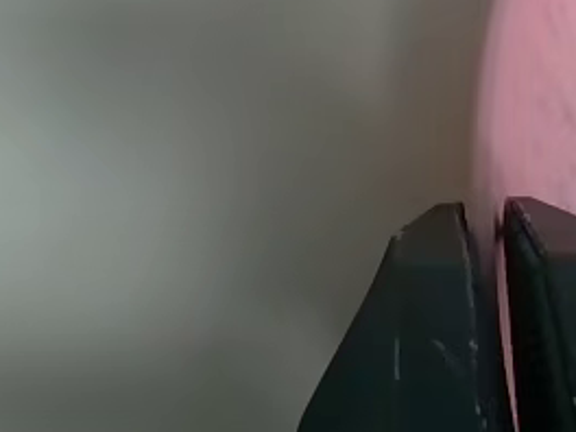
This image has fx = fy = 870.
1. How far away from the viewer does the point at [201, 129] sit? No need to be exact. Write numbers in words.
Twelve centimetres.
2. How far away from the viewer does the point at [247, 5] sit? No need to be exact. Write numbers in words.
Twelve centimetres.
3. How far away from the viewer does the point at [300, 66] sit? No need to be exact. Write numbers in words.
Twelve centimetres.
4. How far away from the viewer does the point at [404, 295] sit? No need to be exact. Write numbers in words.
Seven centimetres.
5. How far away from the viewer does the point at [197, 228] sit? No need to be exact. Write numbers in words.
Twelve centimetres.
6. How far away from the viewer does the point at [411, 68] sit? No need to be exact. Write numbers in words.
Twelve centimetres.
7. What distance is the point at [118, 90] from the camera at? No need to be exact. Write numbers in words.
Twelve centimetres.
